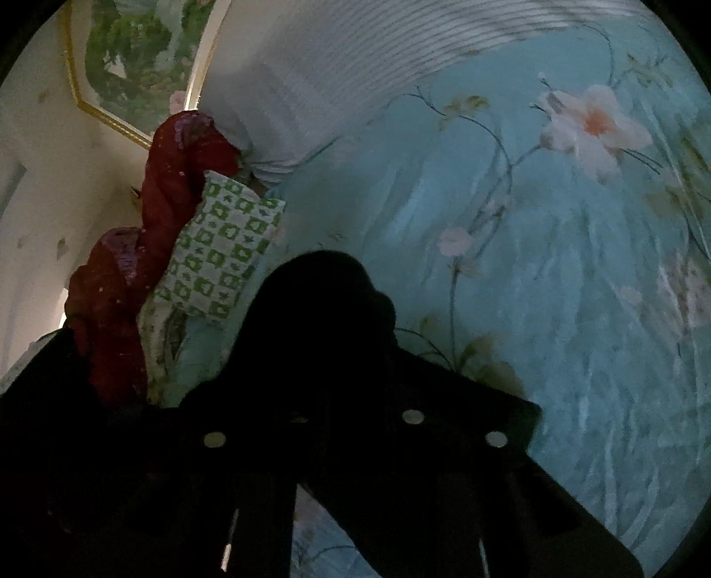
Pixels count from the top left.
Operator: Depth estimate for the spot at pixel 482,221, please. Tell me briefly.
Robot: 0.192 m.
Operator: The spot at pixel 431,346 further away than the spot at pixel 192,299?
Robot: No.
Operator: How much depth separates the spot at pixel 543,245 from the spot at pixel 456,91? Answer in a sentence.
Robot: The spot at pixel 456,91 sits 0.087 m further back.
Operator: Camera-to-spot at pixel 517,255 range? Answer in a sentence.
Robot: That's 0.160 m.
